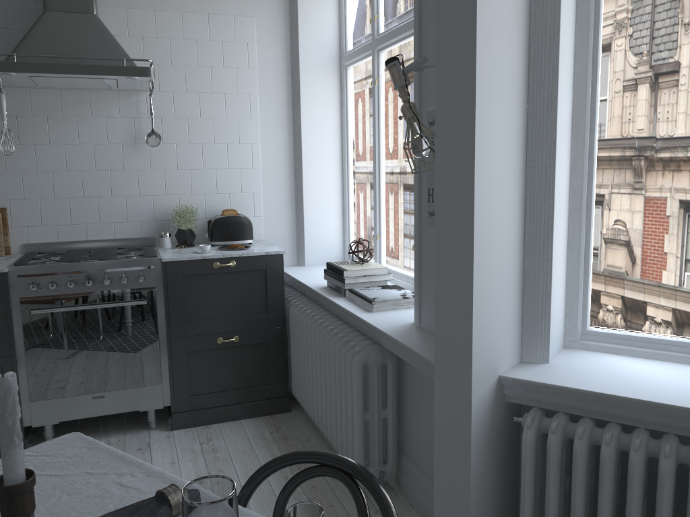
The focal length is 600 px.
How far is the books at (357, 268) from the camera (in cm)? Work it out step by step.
Opposite edges: (326, 268), (387, 268)
Physical size ≈ 34.2 cm
Apparent size = 387 − 326 = 61 px
Depth = focal length × physical size ÷ apparent size = 600 × 34.2 ÷ 61 = 336.4 cm
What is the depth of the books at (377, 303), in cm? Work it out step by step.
Opposite edges: (348, 296), (413, 305)
Physical size ≈ 33.9 cm
Apparent size = √((413 − 348)² + (305 − 296)²) = 66 px
Depth = focal length × physical size ÷ apparent size = 600 × 33.9 ÷ 66 = 308.2 cm
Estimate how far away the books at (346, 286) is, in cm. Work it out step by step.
Opposite edges: (326, 283), (386, 284)
Physical size ≈ 34.1 cm
Apparent size = √((386 − 326)² + (284 − 283)²) = 60 px
Depth = focal length × physical size ÷ apparent size = 600 × 34.1 ÷ 60 = 341.0 cm
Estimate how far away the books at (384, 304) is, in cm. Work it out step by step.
Opposite edges: (349, 299), (413, 303)
Physical size ≈ 33.1 cm
Apparent size = √((413 − 349)² + (303 − 299)²) = 64 px
Depth = focal length × physical size ÷ apparent size = 600 × 33.1 ÷ 64 = 310.3 cm
